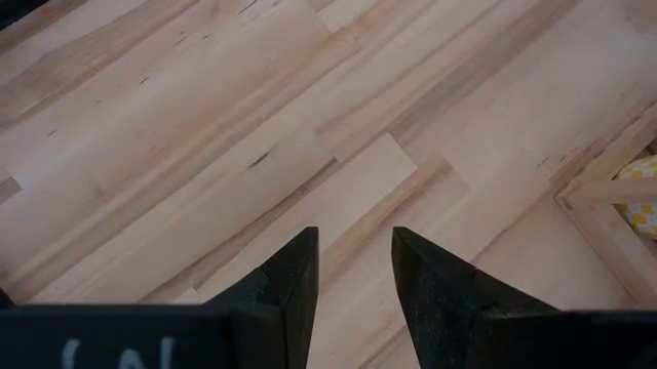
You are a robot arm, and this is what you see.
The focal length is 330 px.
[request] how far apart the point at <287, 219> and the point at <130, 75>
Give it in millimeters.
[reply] That's roughly 173 millimeters.
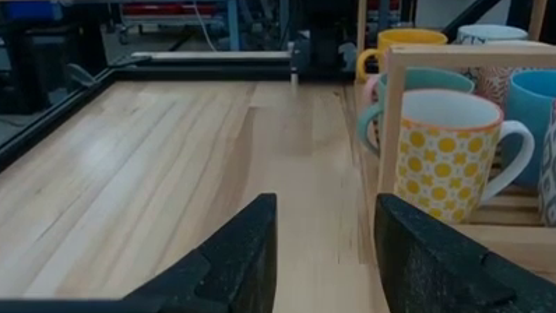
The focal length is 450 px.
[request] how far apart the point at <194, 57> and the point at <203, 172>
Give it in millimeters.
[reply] That's roughly 418 millimeters.
